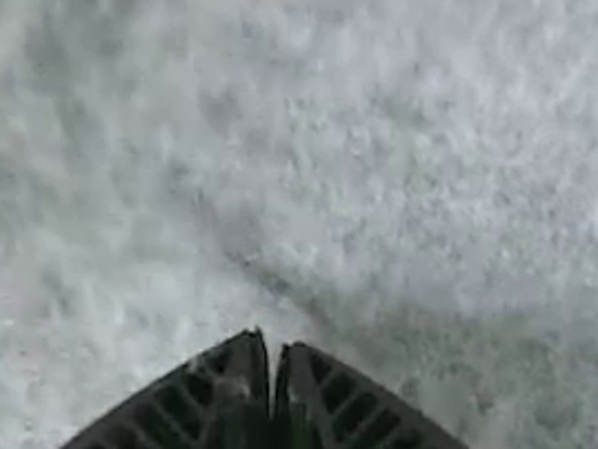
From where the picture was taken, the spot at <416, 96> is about 142 millimeters away.
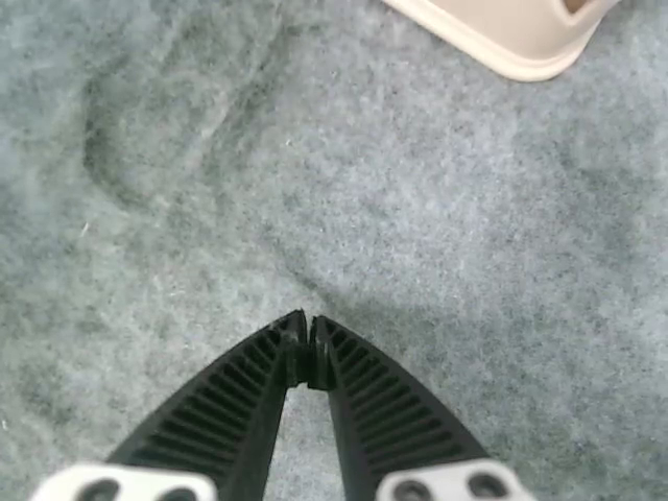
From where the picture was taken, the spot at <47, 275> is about 139 millimeters away.
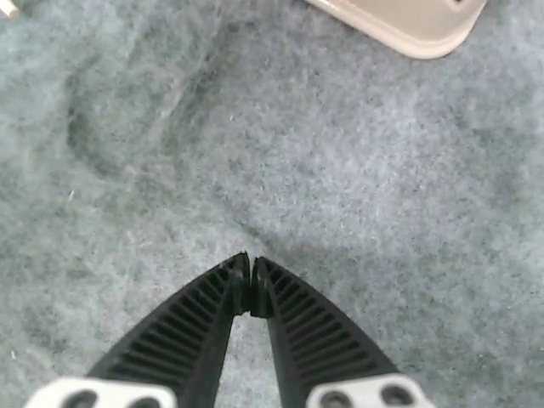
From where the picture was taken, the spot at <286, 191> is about 143 millimeters away.
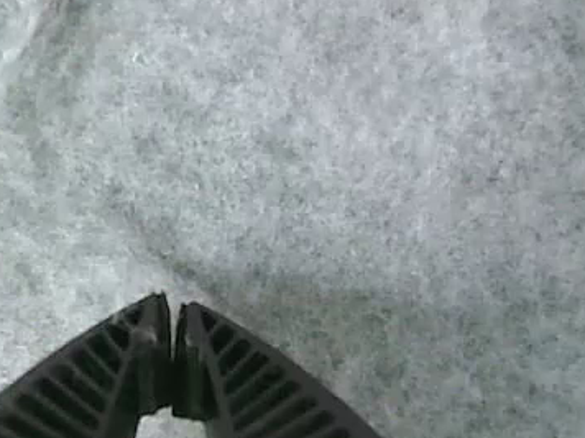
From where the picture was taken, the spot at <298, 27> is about 148 millimeters away.
